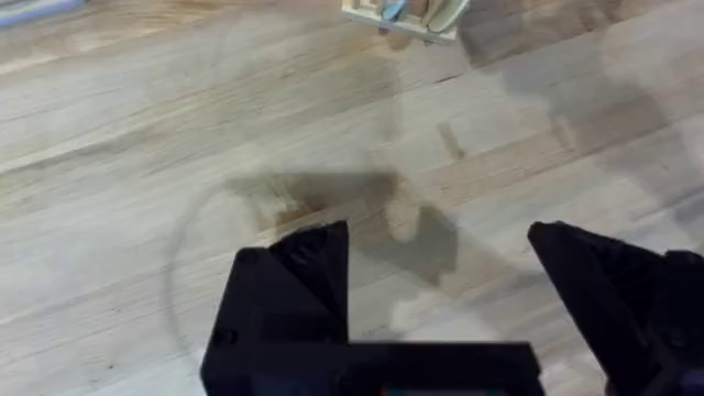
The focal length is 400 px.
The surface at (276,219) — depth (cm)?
41.9

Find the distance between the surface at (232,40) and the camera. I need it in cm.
42.2

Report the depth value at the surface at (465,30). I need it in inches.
17.8

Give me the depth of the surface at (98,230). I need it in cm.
39.8

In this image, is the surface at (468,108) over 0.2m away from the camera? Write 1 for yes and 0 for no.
1

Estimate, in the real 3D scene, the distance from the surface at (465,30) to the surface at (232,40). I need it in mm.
257

